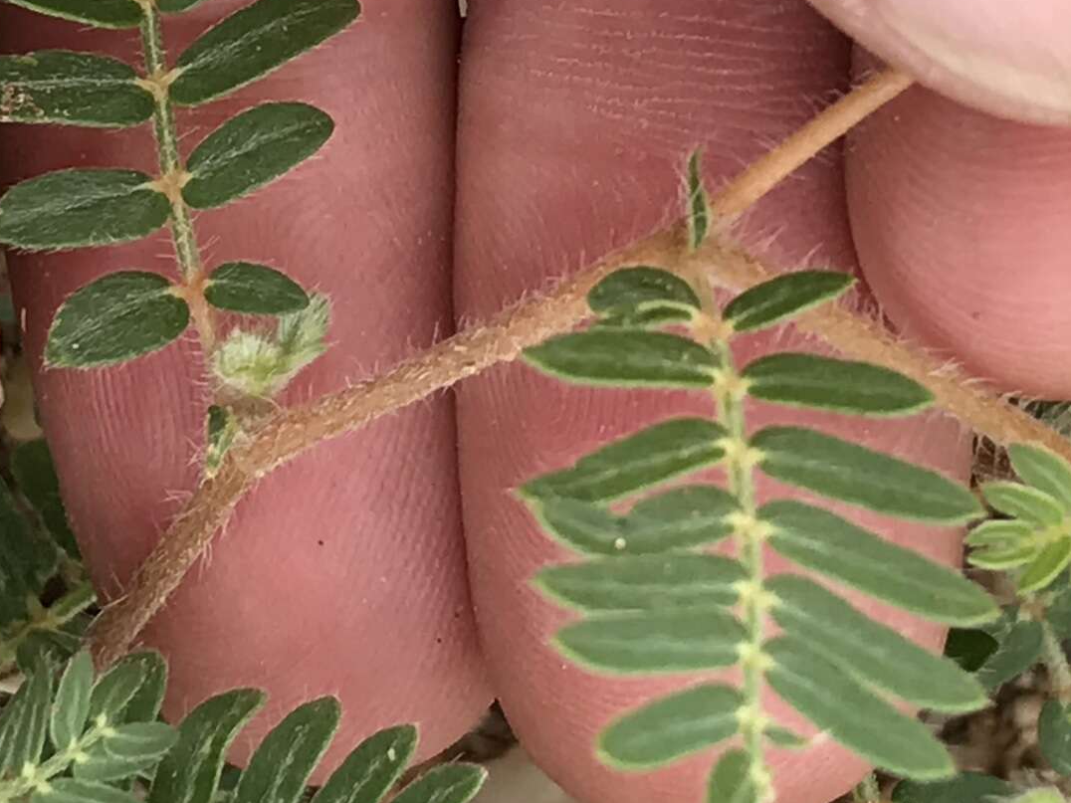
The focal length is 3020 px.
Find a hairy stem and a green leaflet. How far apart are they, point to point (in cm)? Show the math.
Hairy stem: at (449, 374), depth ≈ 10.7 cm
Green leaflet: at (875, 565), depth ≈ 9.4 cm
Gap across the image ≈ 1.5 cm
Depth gap = 10.7 − 9.4 = 1.3 cm
Total distance = √(gap across the image² + depth gap²) = √(1.5² + 1.3²) = 2.0 cm
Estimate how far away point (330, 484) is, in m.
0.125
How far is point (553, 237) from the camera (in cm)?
12.2
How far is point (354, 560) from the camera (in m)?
0.125
